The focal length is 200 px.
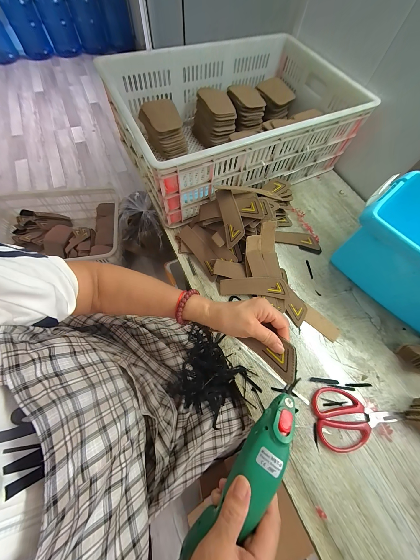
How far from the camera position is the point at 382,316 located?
18.46 inches

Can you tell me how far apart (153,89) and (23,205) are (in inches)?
39.95

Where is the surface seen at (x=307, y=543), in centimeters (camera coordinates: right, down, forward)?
(29.7, 80.5, 60.5)

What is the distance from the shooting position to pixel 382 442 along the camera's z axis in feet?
1.196

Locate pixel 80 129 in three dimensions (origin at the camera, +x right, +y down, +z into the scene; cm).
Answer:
(-122.1, -141.9, 187.1)

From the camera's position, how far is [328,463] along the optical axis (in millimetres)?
346

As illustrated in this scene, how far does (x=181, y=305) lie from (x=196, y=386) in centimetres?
23.5

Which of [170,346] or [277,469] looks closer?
[277,469]

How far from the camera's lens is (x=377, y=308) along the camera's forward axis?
478mm

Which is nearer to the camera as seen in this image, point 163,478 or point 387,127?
point 163,478

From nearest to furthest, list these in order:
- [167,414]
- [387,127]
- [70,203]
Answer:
[167,414], [387,127], [70,203]

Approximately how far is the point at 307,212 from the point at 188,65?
57.8 centimetres

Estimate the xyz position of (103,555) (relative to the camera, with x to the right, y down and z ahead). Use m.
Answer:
(-0.090, 0.232, 0.167)

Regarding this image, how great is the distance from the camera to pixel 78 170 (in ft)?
5.115

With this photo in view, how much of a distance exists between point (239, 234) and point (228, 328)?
0.758 feet

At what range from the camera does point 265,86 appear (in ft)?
2.358

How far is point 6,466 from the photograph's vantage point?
14.0 cm

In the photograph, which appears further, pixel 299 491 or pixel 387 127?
pixel 387 127

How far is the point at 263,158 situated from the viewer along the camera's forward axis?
0.486m

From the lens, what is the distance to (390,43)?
469 millimetres

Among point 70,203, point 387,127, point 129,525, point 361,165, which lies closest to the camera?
point 129,525

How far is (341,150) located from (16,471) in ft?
2.973

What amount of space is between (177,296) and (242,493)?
22.1 centimetres
